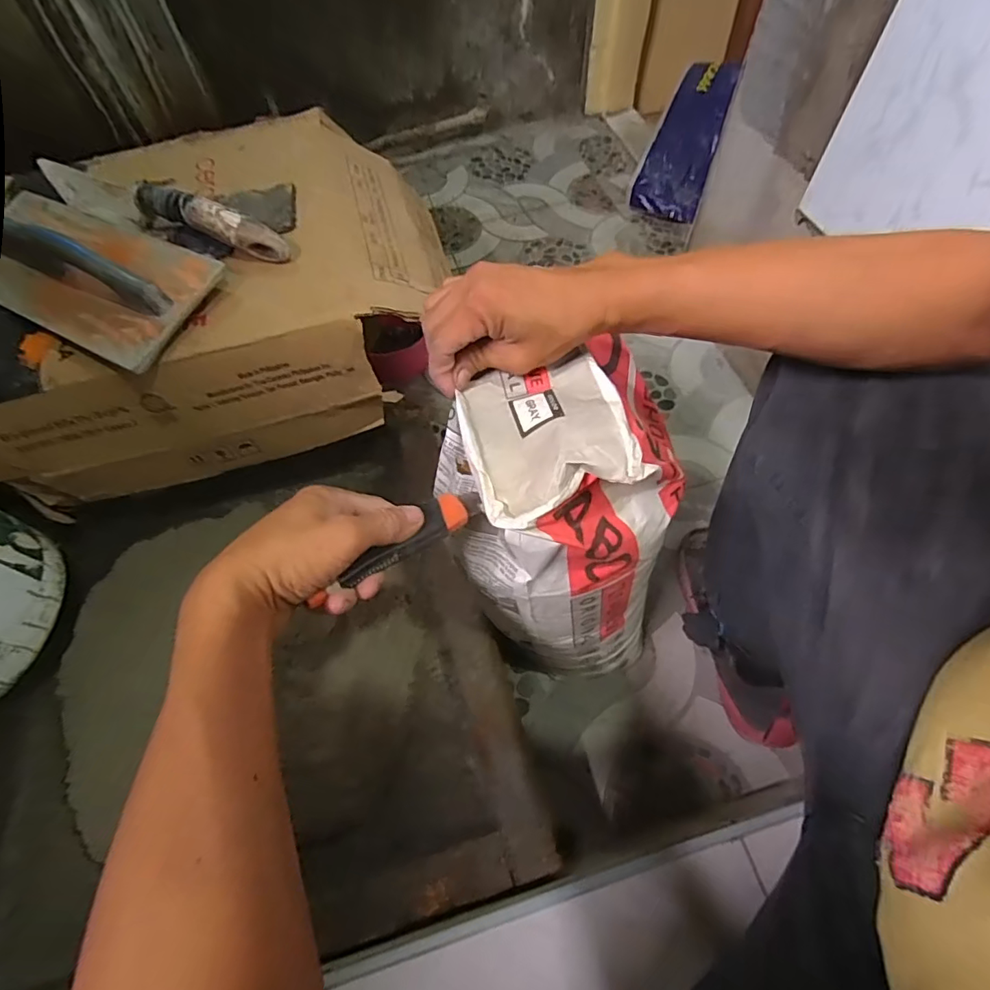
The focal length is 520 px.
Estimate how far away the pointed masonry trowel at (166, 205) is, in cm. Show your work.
Edges: (54, 191), (295, 217)
Real span across the view: about 28.3 cm
Apparent span = sqrt((295 - 54)^2 + (217 - 191)^2) = 242 px
Distance from the camera = focal length * real span / apparent span = 520 * 28.3 / 242 = 60.8 cm
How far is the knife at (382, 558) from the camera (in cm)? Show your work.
Edges: (307, 602), (480, 504)
Real span across the view: about 14.0 cm
Apparent span = sqrt((480 - 307)^2 + (602 - 504)^2) = 199 px
Distance from the camera = focal length * real span / apparent span = 520 * 14.0 / 199 = 36.6 cm
